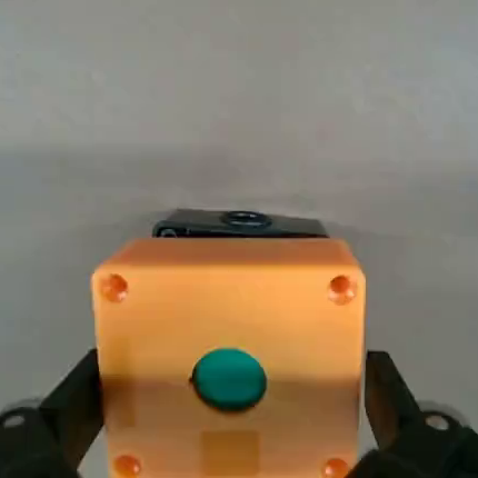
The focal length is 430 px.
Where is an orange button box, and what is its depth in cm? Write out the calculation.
Position in the image: (229, 356)
Edge pixels: (99, 357), (361, 357)
Size in pixels = 361 - 99 = 262 px
Actual size ≈ 7.5 cm
Depth = focal length × actual size / size in pixels = 430 × 7.5 / 262 = 12.3 cm
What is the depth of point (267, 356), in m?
0.122
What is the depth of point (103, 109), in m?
0.188
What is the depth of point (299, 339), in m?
0.121
